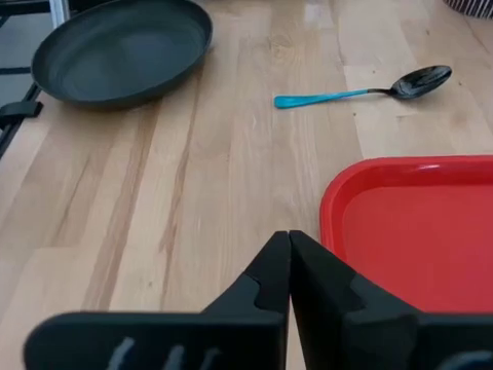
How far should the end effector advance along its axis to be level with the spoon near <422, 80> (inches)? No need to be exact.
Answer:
12 inches
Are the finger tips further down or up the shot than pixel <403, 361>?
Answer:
up
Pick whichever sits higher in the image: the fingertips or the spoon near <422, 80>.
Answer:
the spoon near <422, 80>
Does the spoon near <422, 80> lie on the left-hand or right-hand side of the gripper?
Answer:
right
